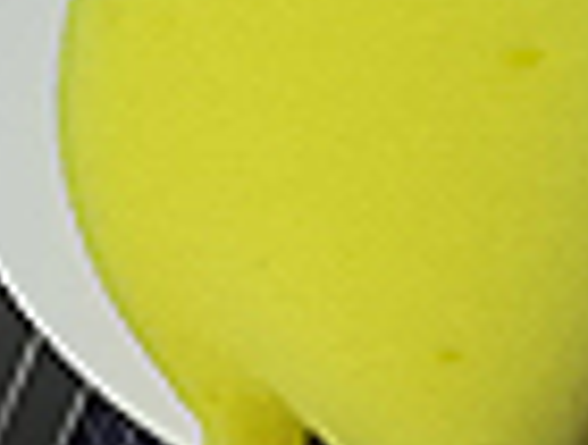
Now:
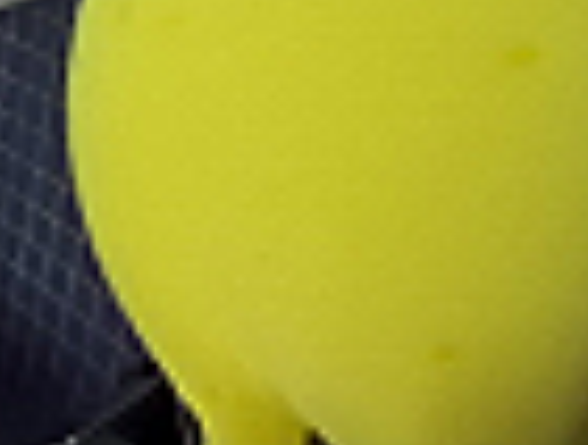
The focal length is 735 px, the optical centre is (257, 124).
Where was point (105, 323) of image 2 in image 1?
out of view
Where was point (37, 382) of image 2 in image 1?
out of view
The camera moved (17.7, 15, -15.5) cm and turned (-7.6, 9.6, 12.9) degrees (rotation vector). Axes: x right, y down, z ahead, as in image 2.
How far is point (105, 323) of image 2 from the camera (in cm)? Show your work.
In image 1: out of view, so can't triangulate
Depth by eye: about 95.8 cm
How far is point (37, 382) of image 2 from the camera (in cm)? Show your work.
In image 1: out of view, so can't triangulate
Depth by eye: about 106.0 cm
